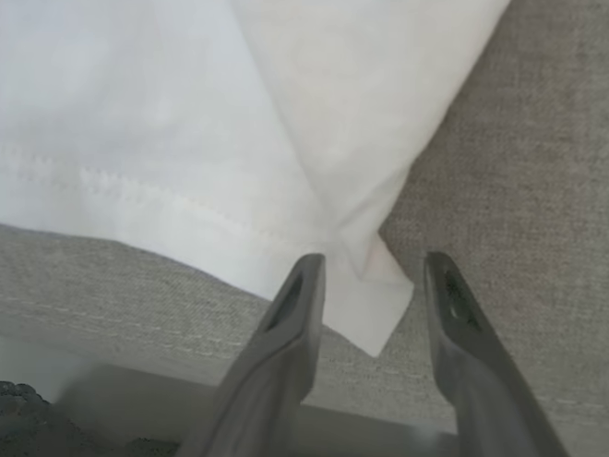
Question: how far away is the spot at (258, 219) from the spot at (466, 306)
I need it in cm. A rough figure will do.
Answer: 5 cm

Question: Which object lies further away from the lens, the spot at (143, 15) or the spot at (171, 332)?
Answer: the spot at (171, 332)

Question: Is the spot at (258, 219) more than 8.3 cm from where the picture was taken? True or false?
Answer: true

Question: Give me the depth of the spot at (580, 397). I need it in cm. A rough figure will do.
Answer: 10 cm

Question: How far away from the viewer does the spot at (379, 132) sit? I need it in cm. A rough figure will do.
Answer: 9 cm

